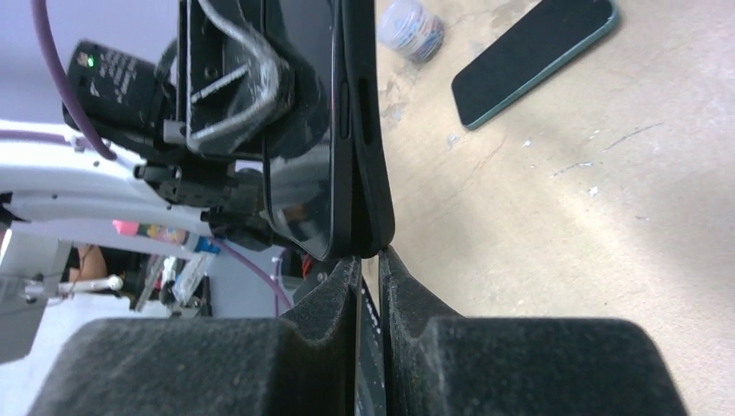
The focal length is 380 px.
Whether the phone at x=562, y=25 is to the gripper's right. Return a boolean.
True
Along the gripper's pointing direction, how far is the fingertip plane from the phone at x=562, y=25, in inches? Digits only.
8.9
